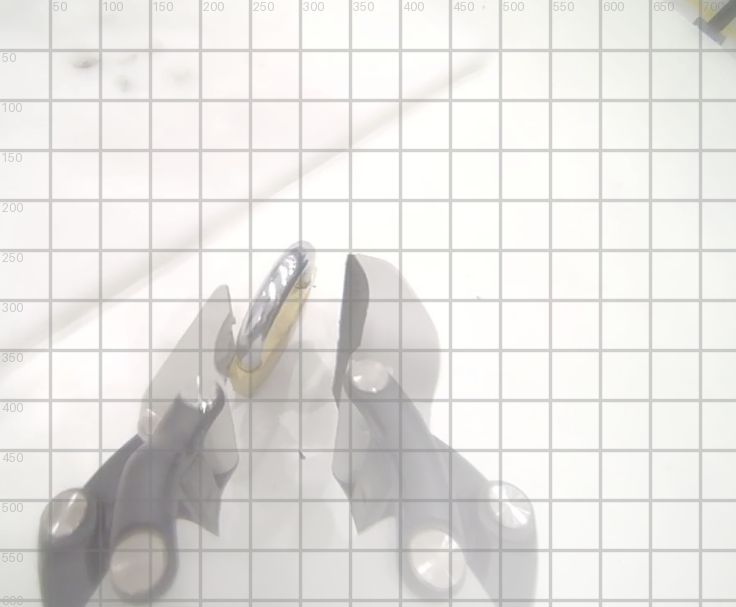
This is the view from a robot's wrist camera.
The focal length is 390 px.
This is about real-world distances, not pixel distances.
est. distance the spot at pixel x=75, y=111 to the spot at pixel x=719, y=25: 451 millimeters.
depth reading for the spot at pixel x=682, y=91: 274 millimeters.
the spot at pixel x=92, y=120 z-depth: 161 millimeters.
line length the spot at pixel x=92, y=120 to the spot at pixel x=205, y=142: 54 millimeters.
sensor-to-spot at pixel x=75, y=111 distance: 160 millimeters.
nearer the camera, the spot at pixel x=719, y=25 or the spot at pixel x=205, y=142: The spot at pixel x=205, y=142.
